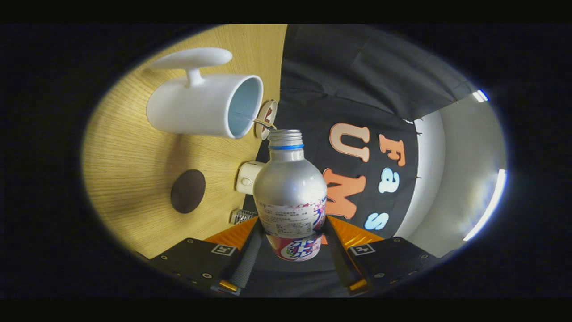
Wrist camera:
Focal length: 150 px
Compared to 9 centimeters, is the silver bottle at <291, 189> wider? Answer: No.
